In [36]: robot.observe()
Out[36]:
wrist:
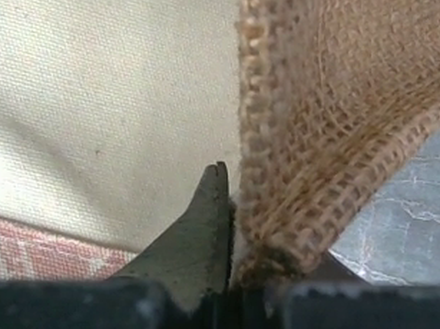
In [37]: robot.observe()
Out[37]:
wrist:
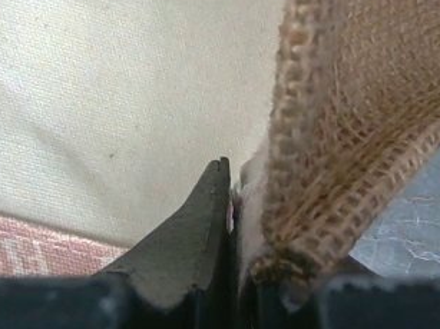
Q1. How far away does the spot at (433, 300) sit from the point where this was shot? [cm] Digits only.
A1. 3.4

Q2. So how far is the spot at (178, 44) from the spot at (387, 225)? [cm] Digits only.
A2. 18.5

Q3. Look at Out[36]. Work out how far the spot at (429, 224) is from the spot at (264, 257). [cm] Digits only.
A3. 23.2

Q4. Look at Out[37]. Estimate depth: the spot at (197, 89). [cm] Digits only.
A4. 15.4

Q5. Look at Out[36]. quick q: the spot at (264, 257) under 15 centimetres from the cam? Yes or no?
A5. Yes.

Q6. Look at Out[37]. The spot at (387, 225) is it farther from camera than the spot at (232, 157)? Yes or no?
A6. Yes.

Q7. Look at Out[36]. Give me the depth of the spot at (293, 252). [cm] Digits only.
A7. 8.6

